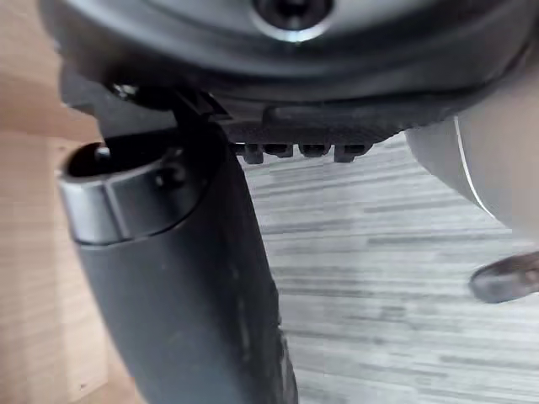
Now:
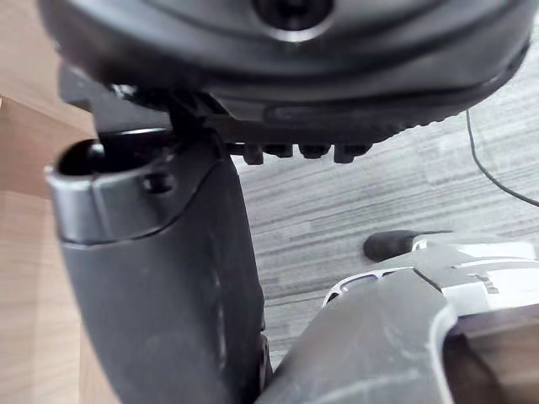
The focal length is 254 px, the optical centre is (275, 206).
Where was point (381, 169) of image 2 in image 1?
hidden
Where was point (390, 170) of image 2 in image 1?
hidden
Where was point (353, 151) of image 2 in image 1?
on the gripper
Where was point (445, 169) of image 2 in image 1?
hidden
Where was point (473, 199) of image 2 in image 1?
[402, 164]
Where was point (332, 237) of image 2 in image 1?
[277, 188]
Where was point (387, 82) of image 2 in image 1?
on the gripper
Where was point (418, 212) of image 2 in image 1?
[352, 172]
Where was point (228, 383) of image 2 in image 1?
on the gripper
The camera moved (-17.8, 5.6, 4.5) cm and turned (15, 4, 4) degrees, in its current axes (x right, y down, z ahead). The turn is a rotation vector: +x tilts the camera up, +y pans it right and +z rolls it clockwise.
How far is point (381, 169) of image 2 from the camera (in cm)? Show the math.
In image 1: hidden, so can't triangulate
Depth ≈ 60.9 cm
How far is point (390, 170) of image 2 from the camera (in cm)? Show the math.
In image 1: hidden, so can't triangulate
Depth ≈ 60.2 cm
